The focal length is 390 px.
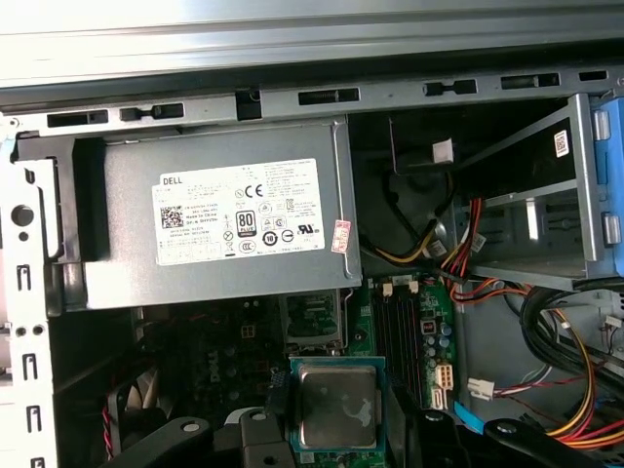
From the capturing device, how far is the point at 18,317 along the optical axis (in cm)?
16.2

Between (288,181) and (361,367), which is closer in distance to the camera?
(361,367)

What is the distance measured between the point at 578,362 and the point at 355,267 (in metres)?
0.218

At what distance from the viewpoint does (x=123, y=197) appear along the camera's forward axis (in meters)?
0.179

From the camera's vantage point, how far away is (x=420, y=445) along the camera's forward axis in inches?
3.74

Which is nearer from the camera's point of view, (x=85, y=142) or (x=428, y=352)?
(x=85, y=142)

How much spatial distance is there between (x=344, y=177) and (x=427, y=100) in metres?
0.050

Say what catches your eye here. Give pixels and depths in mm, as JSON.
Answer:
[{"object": "grey power-supply box", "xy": [215, 219], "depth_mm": 179}, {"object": "small square silver-topped cpu", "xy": [336, 404], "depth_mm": 149}]

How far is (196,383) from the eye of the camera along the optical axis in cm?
31.7

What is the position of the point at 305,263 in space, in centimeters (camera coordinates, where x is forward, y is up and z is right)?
(18.0, -1.1, -0.3)

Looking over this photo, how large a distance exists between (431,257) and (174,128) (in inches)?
9.11

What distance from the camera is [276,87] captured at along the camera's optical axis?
0.171 metres

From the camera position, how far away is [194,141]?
7.07 inches

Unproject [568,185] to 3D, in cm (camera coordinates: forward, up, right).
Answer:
(19.4, 2.7, 13.0)

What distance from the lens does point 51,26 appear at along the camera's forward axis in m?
0.165

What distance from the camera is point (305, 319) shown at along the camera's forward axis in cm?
32.1

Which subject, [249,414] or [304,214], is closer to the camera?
[249,414]

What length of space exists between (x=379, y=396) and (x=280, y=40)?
0.507 ft
